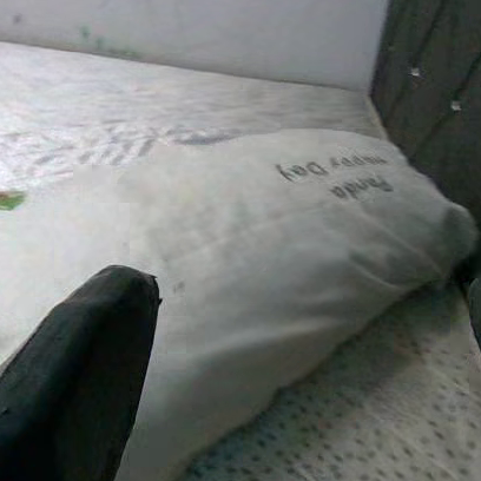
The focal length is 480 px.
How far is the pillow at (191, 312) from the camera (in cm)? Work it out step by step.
Real size: about 27.1 cm
Endpoints: (85, 174), (264, 407)
Size in the image = sqrt((264 - 85)^2 + (407 - 174)^2) = 294 px
Distance = focal length * real size / size in the image = 480 * 27.1 / 294 = 44.2 cm
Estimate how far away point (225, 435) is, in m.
0.410
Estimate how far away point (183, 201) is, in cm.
41.5
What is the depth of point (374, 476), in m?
0.401
